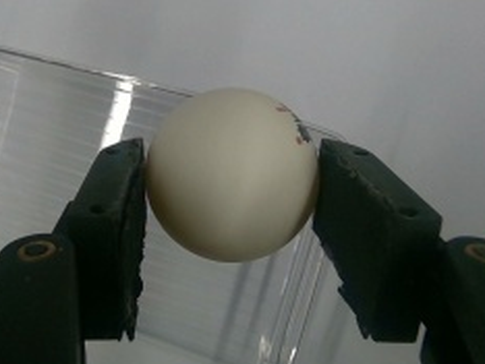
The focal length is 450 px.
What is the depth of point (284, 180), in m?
0.082
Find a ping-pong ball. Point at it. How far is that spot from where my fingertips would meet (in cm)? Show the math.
Where the fingertips would meet: pixel (231, 176), depth ≈ 11.4 cm
Ping-pong ball: pixel (231, 172), depth ≈ 8.0 cm
Ahead = object depth - fingertip depth = 8.0 - 11.4 = -3.4 cm
Right of the fingertips ≈ -0.3 cm
Down from the fingertips ≈ -0.3 cm
Total distance = √(ahead² + right² + down²) = √((-3.4)² + (-0.3)² + (-0.3)²) = 3.4 cm
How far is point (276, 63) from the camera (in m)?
0.279
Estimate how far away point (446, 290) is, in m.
0.063
